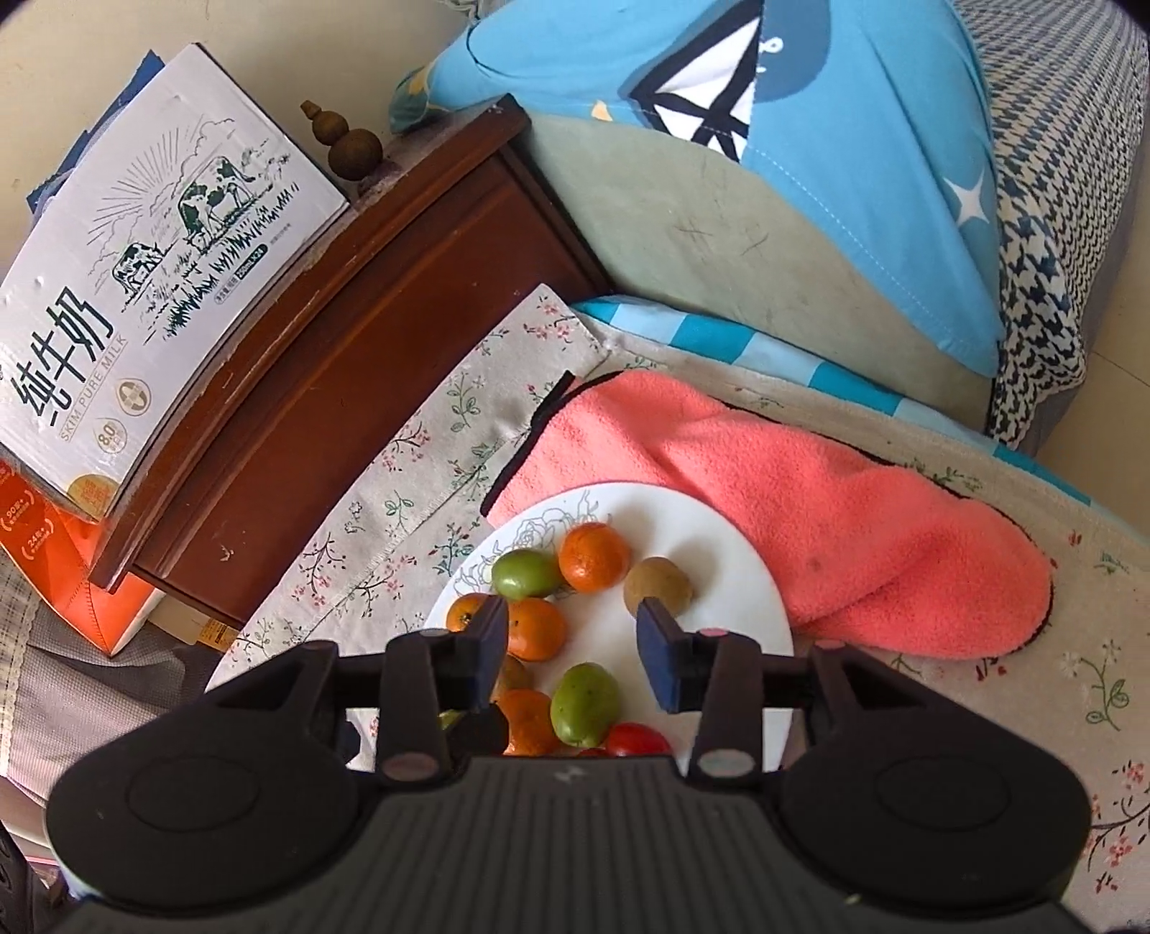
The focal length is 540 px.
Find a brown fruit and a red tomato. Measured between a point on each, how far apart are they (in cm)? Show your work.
Brown fruit: at (660, 578), depth ≈ 20.8 cm
Red tomato: at (629, 737), depth ≈ 18.6 cm
Gap across the image ≈ 6.0 cm
Depth gap = 20.8 - 18.6 = 2.2 cm
Straight-line distance = √(gap across the image² + depth gap²) = √(6.0² + 2.2²) = 6.4 cm
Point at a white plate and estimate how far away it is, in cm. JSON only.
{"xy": [737, 595], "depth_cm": 20.0}
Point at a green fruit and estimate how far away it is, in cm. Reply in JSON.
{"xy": [584, 702], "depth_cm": 19.8}
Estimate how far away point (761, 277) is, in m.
0.266
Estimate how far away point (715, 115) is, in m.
0.181
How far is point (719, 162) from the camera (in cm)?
20.9
